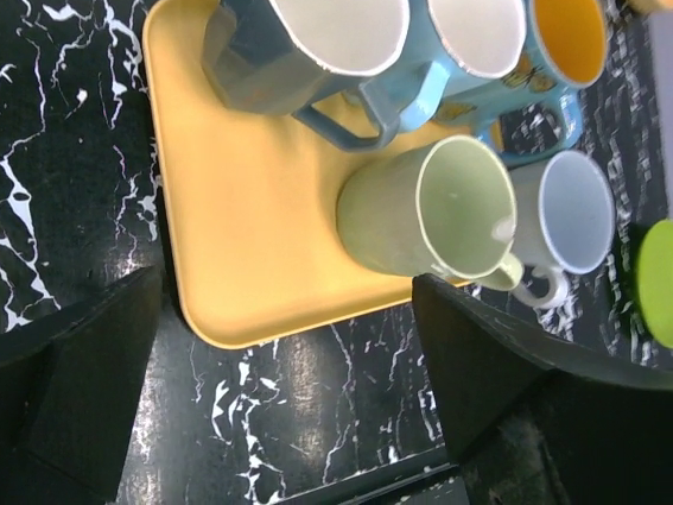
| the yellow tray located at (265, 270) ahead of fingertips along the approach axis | 9.3 cm |
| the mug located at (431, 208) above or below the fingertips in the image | above |
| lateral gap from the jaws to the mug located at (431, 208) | 10.1 cm right |
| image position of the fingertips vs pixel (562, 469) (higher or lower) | higher |
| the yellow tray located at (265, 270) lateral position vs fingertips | 1.8 cm left |
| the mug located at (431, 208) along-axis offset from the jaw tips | 14.8 cm |
